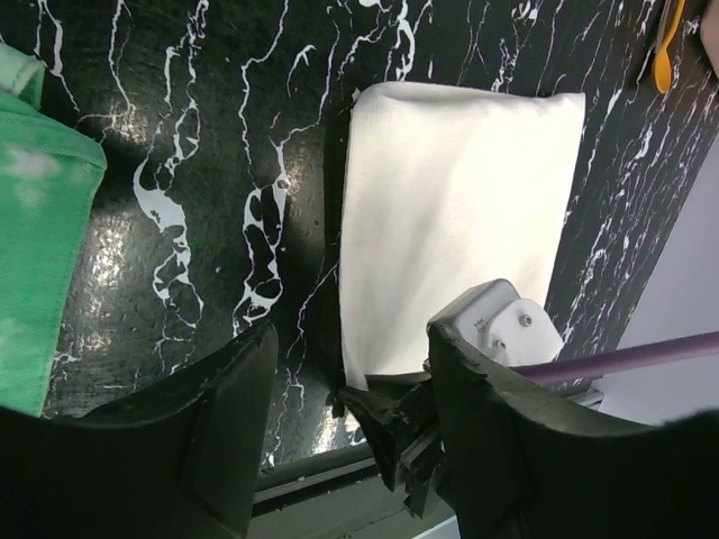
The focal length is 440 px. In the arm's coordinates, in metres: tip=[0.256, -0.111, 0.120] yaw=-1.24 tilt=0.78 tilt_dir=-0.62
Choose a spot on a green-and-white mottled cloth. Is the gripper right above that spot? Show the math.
Green-and-white mottled cloth: at (53, 165)
Going straight down, the gripper lands at: (223, 237)
Offset right in the picture ≈ -0.065 m
Offset up in the picture ≈ 0.048 m
Picture right, in the arm's axes = (cos(yaw), sin(yaw)) = (cos(-1.24), sin(-1.24)) = (0.325, -0.946)
Picture up, in the arm's axes = (-sin(yaw), cos(yaw)) = (0.946, 0.325)
Move = offset right · picture right + offset up · picture up = -0.065 · (0.325, -0.946) + 0.048 · (0.946, 0.325) = (0.024, 0.077) m
Goal = tip + move = (0.256, -0.111) + (0.024, 0.077) = (0.280, -0.034) m
Length of the move = √(0.024² + 0.077²) = 0.081 m
Lined up (within 0.02 m)? 0.081 ≥ 0.02, so no
